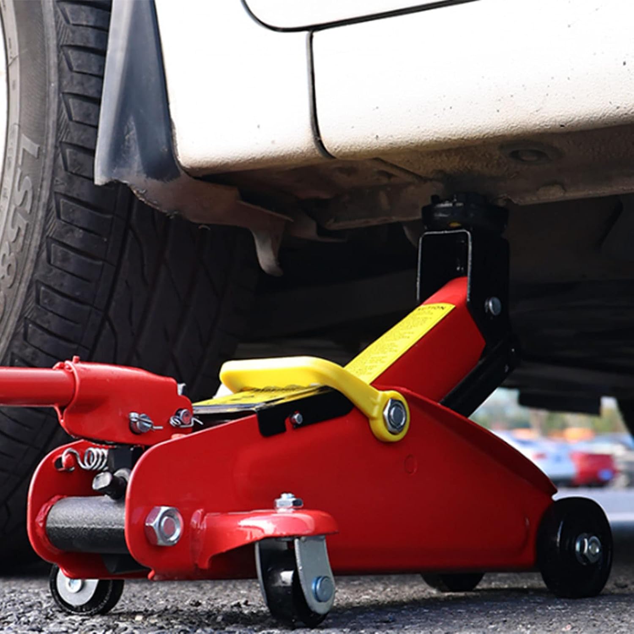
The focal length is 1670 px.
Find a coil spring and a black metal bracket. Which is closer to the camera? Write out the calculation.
Coil spring: pixel (88, 459), depth ≈ 113.1 cm
Black metal bracket: pixel (487, 285), depth ≈ 132.0 cm
Depths: 113.1 < 132.0
Answer: coil spring
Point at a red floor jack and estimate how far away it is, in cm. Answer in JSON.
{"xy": [319, 453], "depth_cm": 114.2}
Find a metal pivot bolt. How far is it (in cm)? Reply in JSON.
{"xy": [163, 526], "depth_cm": 106.4}
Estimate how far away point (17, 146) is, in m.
1.379
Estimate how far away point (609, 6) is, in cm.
110.6
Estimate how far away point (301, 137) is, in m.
1.226
